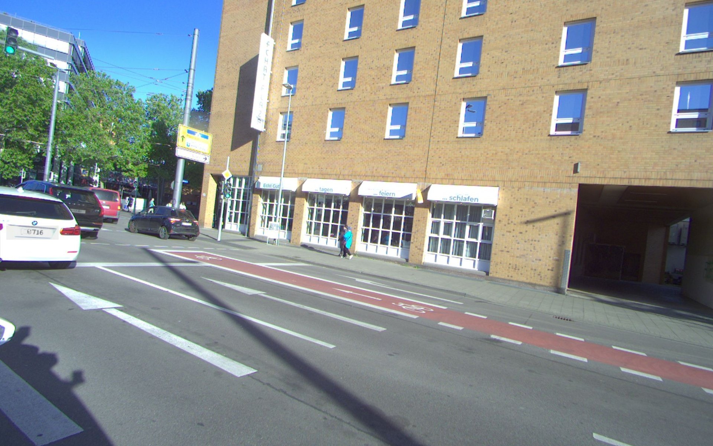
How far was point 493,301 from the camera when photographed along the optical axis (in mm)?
11591

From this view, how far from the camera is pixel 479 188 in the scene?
16.5 meters

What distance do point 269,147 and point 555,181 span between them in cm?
1644

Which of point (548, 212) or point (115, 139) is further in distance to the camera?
point (115, 139)

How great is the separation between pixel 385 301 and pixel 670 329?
8277 mm

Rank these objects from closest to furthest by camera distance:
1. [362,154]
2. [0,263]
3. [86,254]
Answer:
1. [0,263]
2. [86,254]
3. [362,154]

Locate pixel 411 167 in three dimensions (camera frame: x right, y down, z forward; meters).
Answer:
(2.66, -3.17, 18.32)

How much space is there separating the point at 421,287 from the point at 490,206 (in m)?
5.96

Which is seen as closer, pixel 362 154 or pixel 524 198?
pixel 524 198

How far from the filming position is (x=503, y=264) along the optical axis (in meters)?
15.9

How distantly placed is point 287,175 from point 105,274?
15542mm

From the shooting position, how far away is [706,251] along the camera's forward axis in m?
16.1

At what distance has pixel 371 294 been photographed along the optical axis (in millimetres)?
9787

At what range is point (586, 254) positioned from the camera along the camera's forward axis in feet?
84.9

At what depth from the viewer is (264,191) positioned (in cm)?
2408

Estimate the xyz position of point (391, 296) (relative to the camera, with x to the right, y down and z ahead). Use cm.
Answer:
(92, 164, 993)

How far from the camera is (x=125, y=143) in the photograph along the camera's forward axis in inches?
2306

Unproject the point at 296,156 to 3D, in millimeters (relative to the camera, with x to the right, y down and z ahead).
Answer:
(-3702, -4435, 22185)

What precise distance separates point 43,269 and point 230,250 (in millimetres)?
9597

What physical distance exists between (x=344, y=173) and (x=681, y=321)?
15192mm

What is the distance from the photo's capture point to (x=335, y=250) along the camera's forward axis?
2043 centimetres

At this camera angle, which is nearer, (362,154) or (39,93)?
(362,154)

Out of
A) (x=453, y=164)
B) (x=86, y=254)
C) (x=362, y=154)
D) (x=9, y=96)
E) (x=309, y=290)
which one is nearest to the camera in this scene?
(x=86, y=254)
